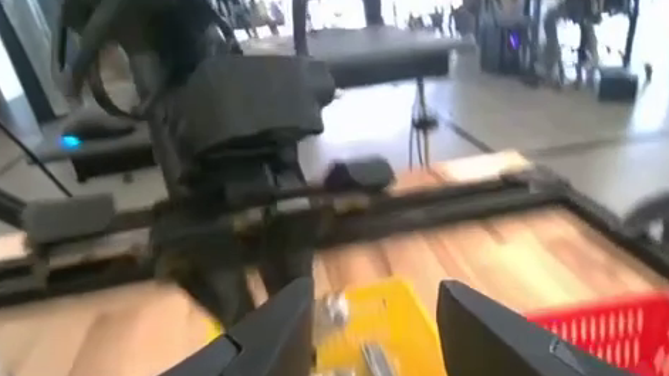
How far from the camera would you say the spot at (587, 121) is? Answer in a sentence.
The spot at (587, 121) has a depth from the camera of 3331 millimetres.
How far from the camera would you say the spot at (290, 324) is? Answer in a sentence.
The spot at (290, 324) has a depth from the camera of 78 millimetres.
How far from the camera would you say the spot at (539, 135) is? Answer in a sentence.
The spot at (539, 135) has a depth from the camera of 3166 millimetres.
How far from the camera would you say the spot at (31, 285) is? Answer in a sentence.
The spot at (31, 285) has a depth from the camera of 474 millimetres.
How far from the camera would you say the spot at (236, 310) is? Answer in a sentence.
The spot at (236, 310) has a depth from the camera of 206 millimetres.
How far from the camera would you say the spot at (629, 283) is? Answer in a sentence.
The spot at (629, 283) has a depth from the camera of 407 millimetres.
